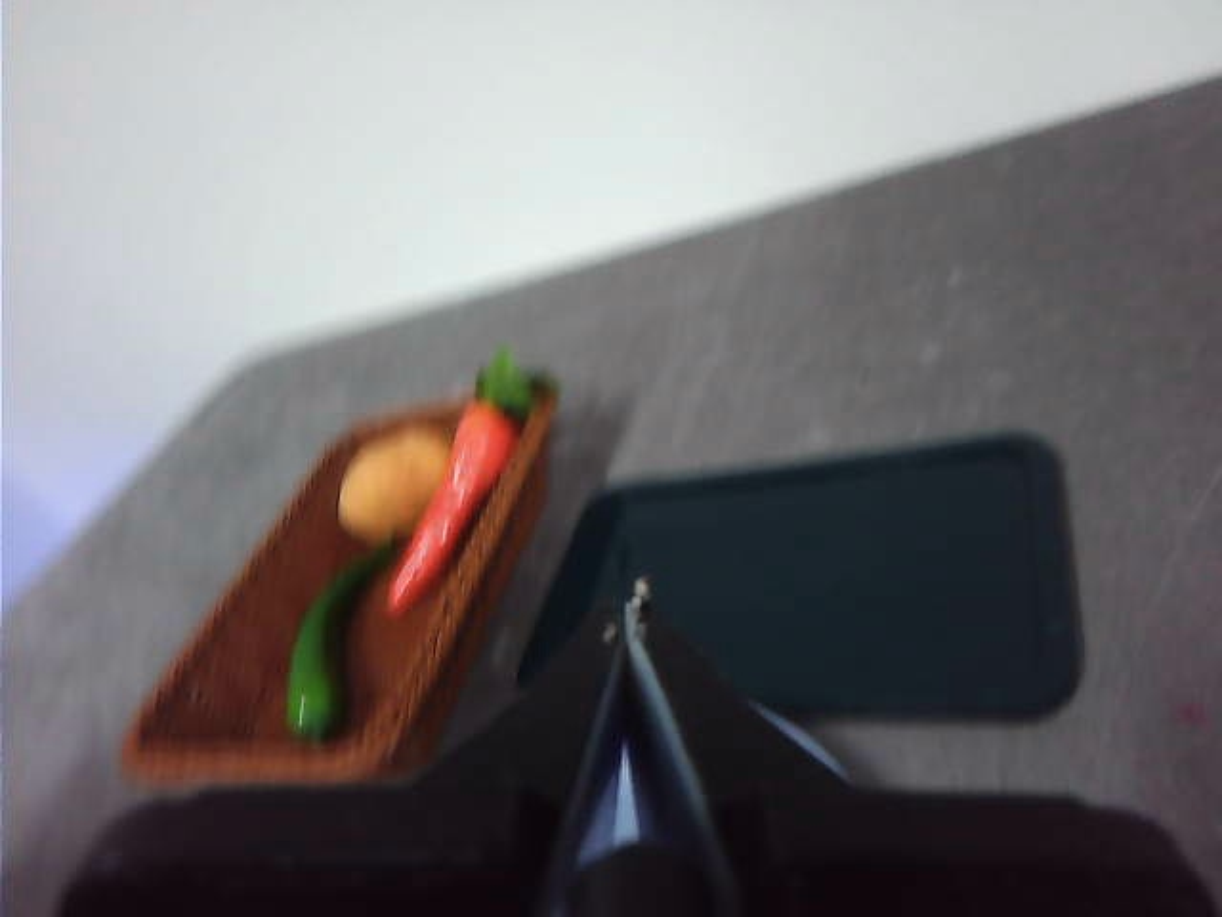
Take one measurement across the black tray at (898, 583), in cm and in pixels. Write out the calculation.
Real size ≈ 26.4 cm
Opposite edges: (558, 575), (1072, 575)
Size in pixels = 1072 − 558 = 514 px
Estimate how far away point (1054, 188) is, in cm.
58.7
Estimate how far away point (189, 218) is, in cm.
89.7
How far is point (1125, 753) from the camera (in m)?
0.308
